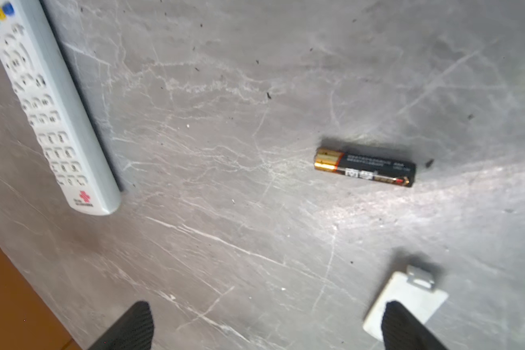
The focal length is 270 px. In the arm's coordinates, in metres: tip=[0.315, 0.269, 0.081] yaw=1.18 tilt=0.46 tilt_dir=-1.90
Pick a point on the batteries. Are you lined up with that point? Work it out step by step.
Batteries: pixel (364, 166)
Spot straight below the gripper: (323, 204)
Offset right in the picture ~ 0.018 m
Offset up in the picture ~ 0.030 m
Picture right, in the arm's axes = (cos(yaw), sin(yaw)) = (cos(1.18), sin(1.18)) = (0.381, 0.925)
Picture up, in the arm's axes = (-sin(yaw), cos(yaw)) = (-0.925, 0.381)
Move = offset right * picture right + offset up * picture up = 0.018 * (0.381, 0.925) + 0.030 * (-0.925, 0.381) = (-0.021, 0.028) m
Goal = tip + move = (0.315, 0.269) + (-0.021, 0.028) = (0.294, 0.297) m
Length of the move = sqrt((-0.021)**2 + 0.028**2) = 0.035 m
Lined up (within 0.02 m)? 0.035 >= 0.02, so no
